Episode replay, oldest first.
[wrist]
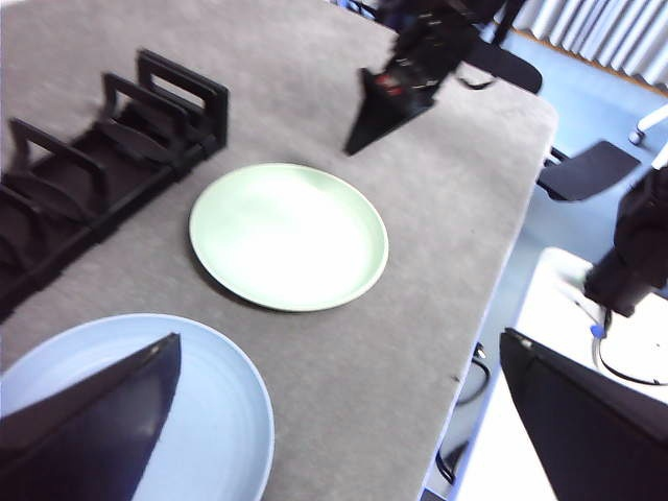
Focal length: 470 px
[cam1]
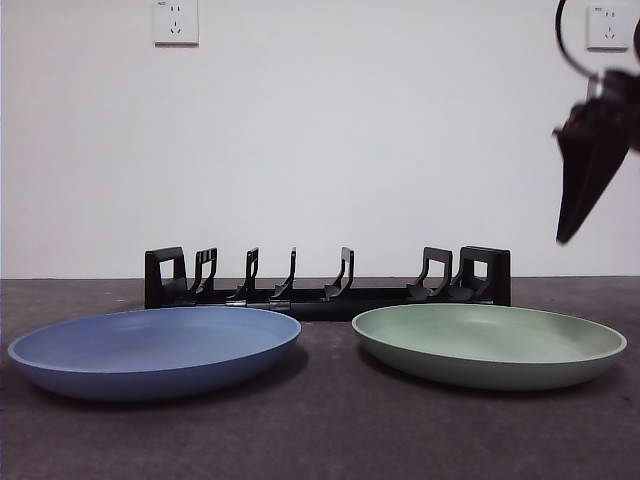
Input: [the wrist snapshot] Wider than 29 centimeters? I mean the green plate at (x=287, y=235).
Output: No
